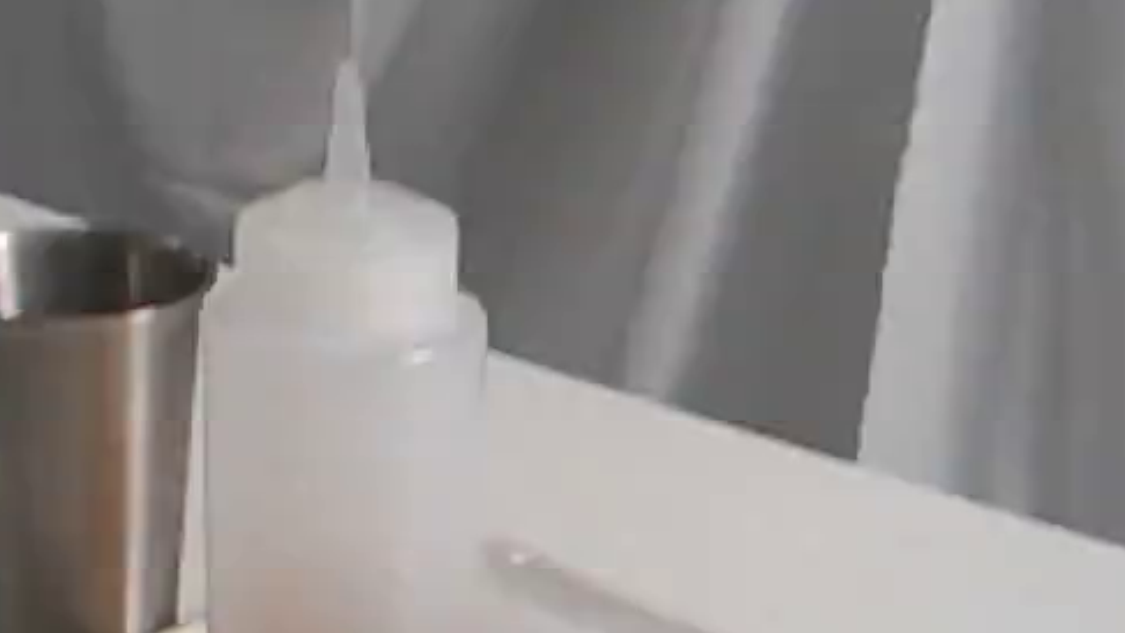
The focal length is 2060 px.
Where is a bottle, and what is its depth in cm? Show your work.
Pixel: (345, 322)
Endpoints: (206, 407), (479, 407)
Span in pixels = 479 − 206 = 273 px
Real span ≈ 6.7 cm
Depth = focal length × real span / span in pixels = 2060 × 6.7 / 273 = 50.6 cm
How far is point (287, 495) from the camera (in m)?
0.499
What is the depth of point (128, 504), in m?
0.608
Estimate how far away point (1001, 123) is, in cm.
124.1
